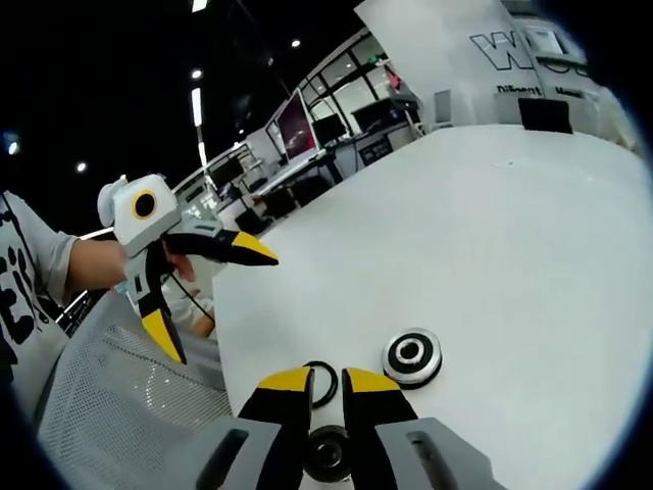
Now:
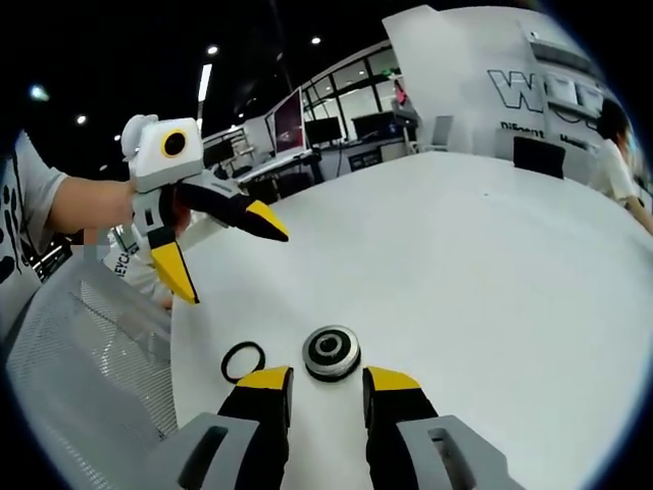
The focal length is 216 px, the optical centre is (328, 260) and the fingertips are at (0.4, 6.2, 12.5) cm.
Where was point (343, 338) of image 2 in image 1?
[424, 342]
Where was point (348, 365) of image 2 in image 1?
[431, 370]
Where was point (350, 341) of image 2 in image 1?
[432, 344]
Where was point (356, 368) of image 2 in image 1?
[438, 371]
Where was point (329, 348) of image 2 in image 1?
[410, 355]
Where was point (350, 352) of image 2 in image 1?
[433, 357]
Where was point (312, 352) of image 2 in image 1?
[393, 360]
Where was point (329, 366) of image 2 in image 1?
[412, 374]
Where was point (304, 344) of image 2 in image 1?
[382, 353]
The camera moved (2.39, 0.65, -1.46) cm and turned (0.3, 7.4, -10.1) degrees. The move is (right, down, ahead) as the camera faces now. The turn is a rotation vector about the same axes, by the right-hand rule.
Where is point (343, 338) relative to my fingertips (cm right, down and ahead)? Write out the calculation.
Match in image 1: (424, 342)
Lens distortion: too large to triangulate
Depth by eye ≈ 14.7 cm
Right of the camera ≈ 1.0 cm
Down from the camera ≈ 5.6 cm
Offset = (right, down, depth) − fingertips = (1.0, 5.6, 14.7) − (0.4, 6.2, 12.5) = (0.6, -0.6, 2.2) cm
Between the fingers? no
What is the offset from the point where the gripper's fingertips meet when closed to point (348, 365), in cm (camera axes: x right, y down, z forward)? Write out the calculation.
Match in image 1: (431, 370)
Lens distortion: too large to triangulate
Depth by eye ≈ 13.2 cm
Right of the camera ≈ 1.3 cm
Down from the camera ≈ 7.0 cm
Offset = (right, down, depth) − fingertips = (1.3, 7.0, 13.2) − (0.4, 6.2, 12.5) = (0.9, 0.8, 0.7) cm
Between the fingers? maybe
